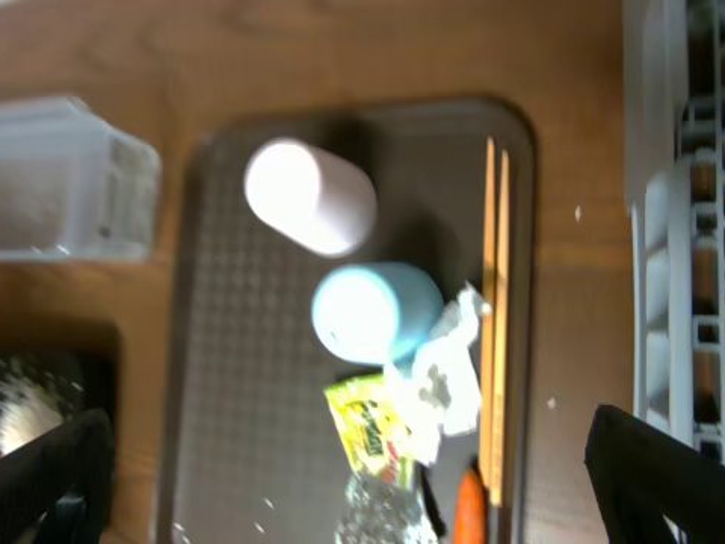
<question>Guess how far the black tray located at (254, 475) is from the lens.</question>
<answer>400 millimetres</answer>
<question>Length of the white cup (longest side)?</question>
<answer>102 millimetres</answer>
<question>What is the depth value of the white cup?</question>
<answer>313 millimetres</answer>
<question>Not the length, the width: how wide is the white cup?</question>
<answer>64 millimetres</answer>
